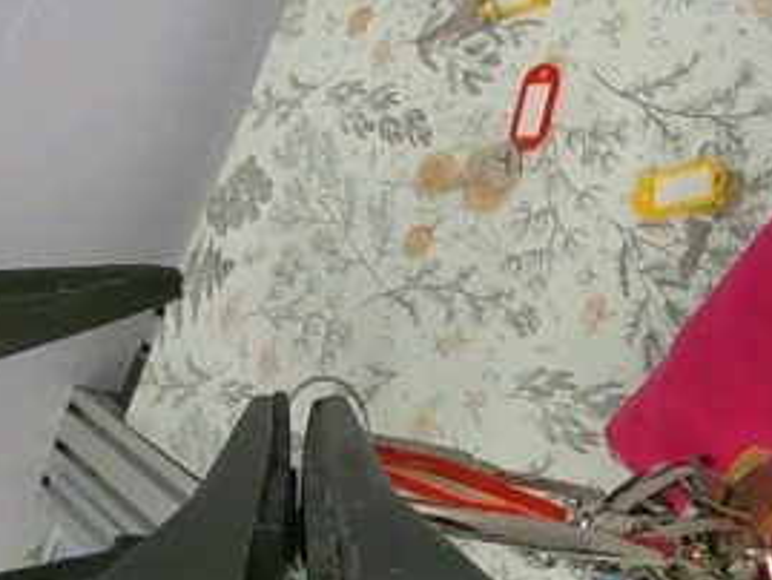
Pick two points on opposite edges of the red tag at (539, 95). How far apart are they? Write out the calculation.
Physical span ≈ 4.8 cm
Opposite edges: (525, 151), (547, 64)
Span in pixels = √((547 − 525)² + (151 − 64)²) = 90 px
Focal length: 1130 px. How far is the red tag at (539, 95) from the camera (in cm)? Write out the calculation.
Depth = focal length × physical span / span in pixels = 1130 × 4.8 / 90 = 60.3 cm
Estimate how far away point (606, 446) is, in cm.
50.7
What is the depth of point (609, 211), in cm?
54.0
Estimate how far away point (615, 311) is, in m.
0.52
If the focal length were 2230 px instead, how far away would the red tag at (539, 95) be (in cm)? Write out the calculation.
Depth = focal length × physical span / span in pixels = 2230 × 4.8 / 90 = 118.9 cm
